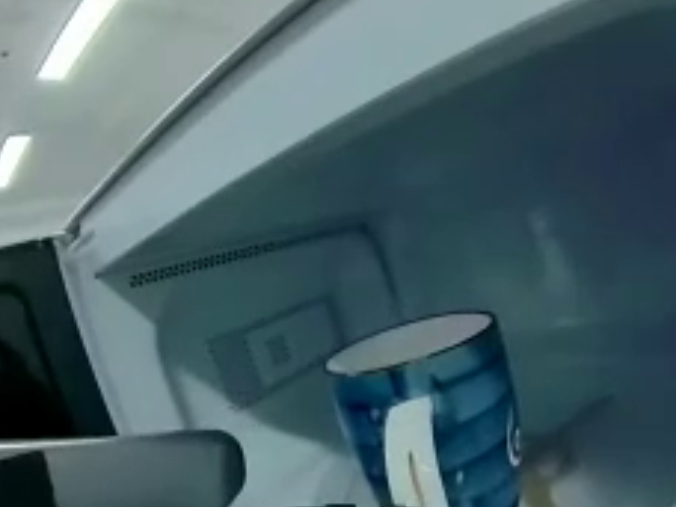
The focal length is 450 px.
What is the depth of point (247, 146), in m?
0.121
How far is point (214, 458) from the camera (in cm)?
11.8
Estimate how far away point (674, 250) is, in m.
0.278
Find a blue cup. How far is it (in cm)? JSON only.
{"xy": [422, 395], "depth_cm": 15.3}
